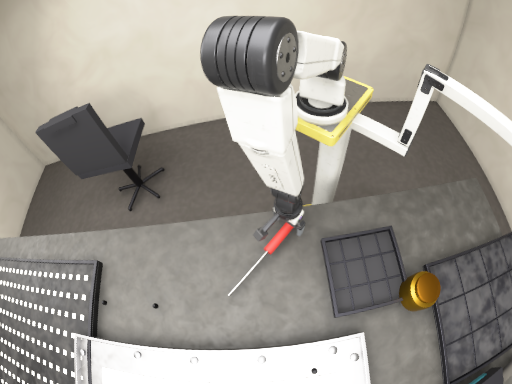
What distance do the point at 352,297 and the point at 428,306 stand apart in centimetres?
21.0

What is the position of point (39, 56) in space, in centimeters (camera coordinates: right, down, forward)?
(-178.8, -111.9, 120.7)

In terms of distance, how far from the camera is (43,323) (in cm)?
56.1

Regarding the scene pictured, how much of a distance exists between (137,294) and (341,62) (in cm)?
80.9

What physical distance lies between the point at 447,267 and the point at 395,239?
206 millimetres

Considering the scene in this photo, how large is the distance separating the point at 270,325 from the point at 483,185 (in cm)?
211.0

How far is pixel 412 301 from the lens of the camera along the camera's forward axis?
475 mm

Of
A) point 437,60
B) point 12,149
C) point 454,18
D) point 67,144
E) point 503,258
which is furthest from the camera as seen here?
point 12,149

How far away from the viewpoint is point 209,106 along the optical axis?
6.569 ft

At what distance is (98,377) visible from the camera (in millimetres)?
466

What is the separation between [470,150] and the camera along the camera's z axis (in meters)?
1.612

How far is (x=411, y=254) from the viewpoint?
0.595 meters

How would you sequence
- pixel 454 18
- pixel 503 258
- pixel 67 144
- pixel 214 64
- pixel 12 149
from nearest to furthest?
pixel 214 64 → pixel 503 258 → pixel 67 144 → pixel 454 18 → pixel 12 149

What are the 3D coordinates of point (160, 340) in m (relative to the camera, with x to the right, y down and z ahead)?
(-0.268, 0.417, 0.557)

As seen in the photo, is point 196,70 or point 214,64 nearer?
point 214,64

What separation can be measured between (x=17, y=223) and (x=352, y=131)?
3.548 meters

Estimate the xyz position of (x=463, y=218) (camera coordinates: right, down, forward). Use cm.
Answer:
(70.9, 9.1, 61.5)

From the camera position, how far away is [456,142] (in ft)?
5.505

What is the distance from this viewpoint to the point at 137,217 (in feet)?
5.524

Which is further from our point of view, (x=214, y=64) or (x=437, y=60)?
(x=437, y=60)

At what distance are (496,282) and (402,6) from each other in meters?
1.875

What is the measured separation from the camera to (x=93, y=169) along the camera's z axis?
1.273 meters
